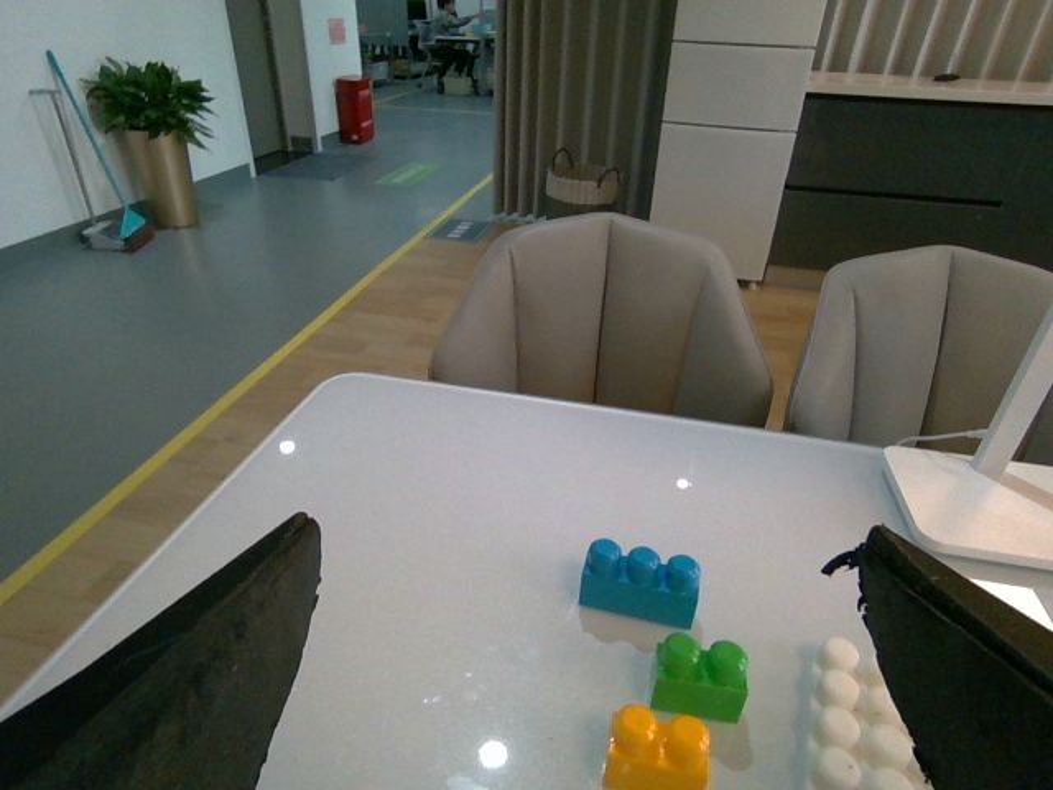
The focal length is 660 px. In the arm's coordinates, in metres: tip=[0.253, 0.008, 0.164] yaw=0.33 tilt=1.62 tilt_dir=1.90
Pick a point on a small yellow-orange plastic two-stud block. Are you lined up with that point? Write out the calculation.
Small yellow-orange plastic two-stud block: at (658, 749)
Where the gripper would land, going straight down: below the picture
Offset right in the picture ≈ 0.080 m
Offset up in the picture ≈ 0.172 m
Picture right, in the arm's axes = (cos(yaw), sin(yaw)) = (cos(0.33), sin(0.33)) = (0.946, 0.324)
Picture up, in the arm's axes = (-sin(yaw), cos(yaw)) = (-0.324, 0.946)
Move = offset right * picture right + offset up * picture up = 0.080 * (0.946, 0.324) + 0.172 * (-0.324, 0.946) = (0.020, 0.189) m
New position = tip + move = (0.253, 0.008) + (0.020, 0.189) = (0.273, 0.197) m
Length of the move = sqrt(0.020^2 + 0.189^2) = 0.190 m
Lined up (within 0.02 m)? 0.190 >= 0.02, so no
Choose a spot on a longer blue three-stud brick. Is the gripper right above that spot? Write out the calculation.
Longer blue three-stud brick: at (640, 580)
Where the gripper would land, going straight down: below the picture
Offset right in the picture ≈ 0.091 m
Offset up in the picture ≈ 0.315 m
Picture right, in the arm's axes = (cos(yaw), sin(yaw)) = (cos(0.33), sin(0.33)) = (0.946, 0.324)
Picture up, in the arm's axes = (-sin(yaw), cos(yaw)) = (-0.324, 0.946)
Move = offset right * picture right + offset up * picture up = 0.091 * (0.946, 0.324) + 0.315 * (-0.324, 0.946) = (-0.016, 0.327) m
New position = tip + move = (0.253, 0.008) + (-0.016, 0.327) = (0.237, 0.335) m
Length of the move = sqrt((-0.016)^2 + 0.327^2) = 0.327 m
Lined up (within 0.02 m)? 0.327 >= 0.02, so no
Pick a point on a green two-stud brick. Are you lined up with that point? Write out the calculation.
Green two-stud brick: at (703, 675)
Where the gripper would land, going straight down: below the picture
Offset right in the picture ≈ 0.122 m
Offset up in the picture ≈ 0.232 m
Picture right, in the arm's axes = (cos(yaw), sin(yaw)) = (cos(0.33), sin(0.33)) = (0.946, 0.324)
Picture up, in the arm's axes = (-sin(yaw), cos(yaw)) = (-0.324, 0.946)
Move = offset right * picture right + offset up * picture up = 0.122 * (0.946, 0.324) + 0.232 * (-0.324, 0.946) = (0.040, 0.259) m
New position = tip + move = (0.253, 0.008) + (0.040, 0.259) = (0.293, 0.267) m
Length of the move = sqrt(0.040^2 + 0.259^2) = 0.262 m
Lined up (within 0.02 m)? 0.262 >= 0.02, so no
